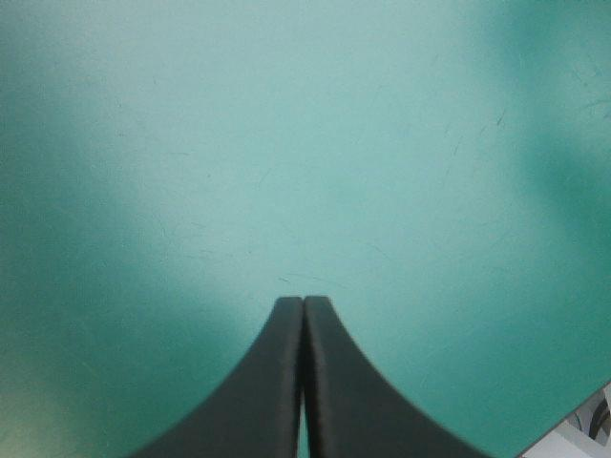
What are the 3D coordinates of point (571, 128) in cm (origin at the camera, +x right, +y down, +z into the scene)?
(23.8, -6.8, 42.1)

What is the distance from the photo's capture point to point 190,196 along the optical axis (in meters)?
0.35

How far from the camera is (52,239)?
0.33 m

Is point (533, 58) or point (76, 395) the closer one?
point (76, 395)

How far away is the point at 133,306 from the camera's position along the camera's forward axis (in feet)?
1.07

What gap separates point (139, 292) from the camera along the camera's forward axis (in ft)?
1.08

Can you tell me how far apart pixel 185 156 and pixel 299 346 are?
28.3cm

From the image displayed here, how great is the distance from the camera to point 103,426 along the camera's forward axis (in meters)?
0.31

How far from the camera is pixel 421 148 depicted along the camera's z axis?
15.41 inches

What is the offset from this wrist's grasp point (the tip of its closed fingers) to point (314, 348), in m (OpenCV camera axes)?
(0.001, -0.004, -0.030)

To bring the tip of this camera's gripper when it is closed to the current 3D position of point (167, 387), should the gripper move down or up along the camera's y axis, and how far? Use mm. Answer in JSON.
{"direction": "down", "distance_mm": 91}

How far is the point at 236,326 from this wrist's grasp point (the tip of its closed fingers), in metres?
0.23

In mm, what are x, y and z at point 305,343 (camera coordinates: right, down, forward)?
(1, 28, 96)

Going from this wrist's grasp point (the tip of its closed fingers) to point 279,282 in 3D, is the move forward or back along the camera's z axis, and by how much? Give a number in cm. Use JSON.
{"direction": "forward", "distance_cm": 22.6}

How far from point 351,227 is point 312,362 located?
11.05 inches

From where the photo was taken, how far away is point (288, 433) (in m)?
0.06

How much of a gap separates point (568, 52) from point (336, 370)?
0.46m

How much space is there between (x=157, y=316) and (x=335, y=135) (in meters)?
0.19

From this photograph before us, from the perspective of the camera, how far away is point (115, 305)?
0.33 metres

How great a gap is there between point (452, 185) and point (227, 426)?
1.158ft

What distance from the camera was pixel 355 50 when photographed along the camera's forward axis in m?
0.40

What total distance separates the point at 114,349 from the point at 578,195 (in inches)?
15.20

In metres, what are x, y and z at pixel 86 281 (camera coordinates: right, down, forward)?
(-0.147, 0.052, 0.326)
